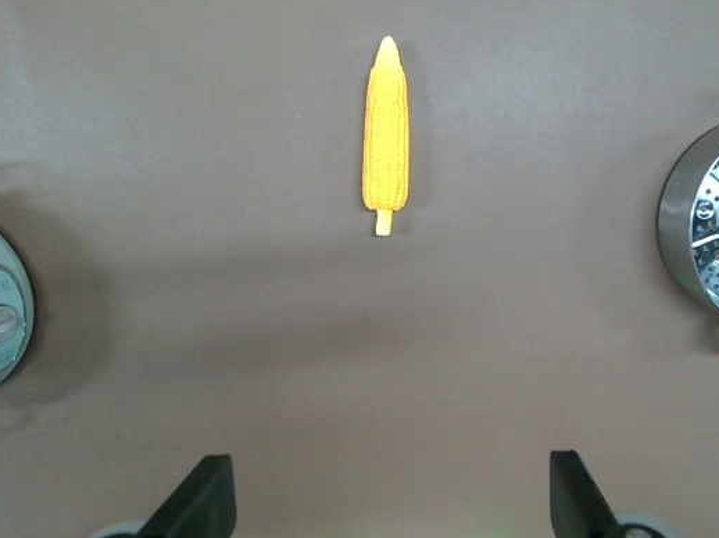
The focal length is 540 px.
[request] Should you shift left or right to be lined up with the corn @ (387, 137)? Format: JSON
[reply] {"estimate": "left"}
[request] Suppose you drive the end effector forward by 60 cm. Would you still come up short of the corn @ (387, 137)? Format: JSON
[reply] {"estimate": false}
